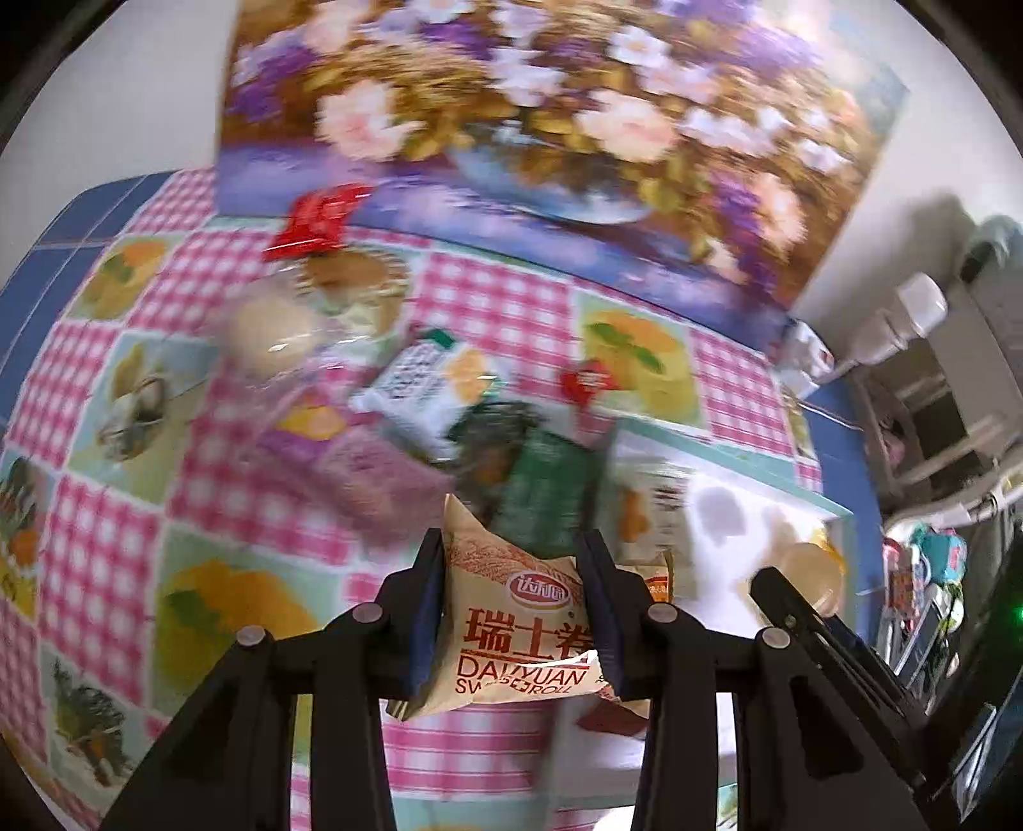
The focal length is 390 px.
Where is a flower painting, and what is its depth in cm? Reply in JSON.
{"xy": [708, 139], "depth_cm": 21.6}
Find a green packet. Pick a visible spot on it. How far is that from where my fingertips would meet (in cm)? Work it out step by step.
Where the fingertips would meet: pixel (509, 541), depth ≈ 13.1 cm
Green packet: pixel (538, 518), depth ≈ 20.0 cm
Forward = object depth - fingertip depth = 20.0 - 13.1 = 6.9 cm
Right of the fingertips ≈ 1.5 cm
Down from the fingertips ≈ 0.6 cm
Total distance = √(forward² + right² + down²) = √(6.9² + 1.5² + 0.6²) = 7.1 cm
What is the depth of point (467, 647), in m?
0.087
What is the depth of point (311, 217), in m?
0.220
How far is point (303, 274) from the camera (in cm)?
25.4
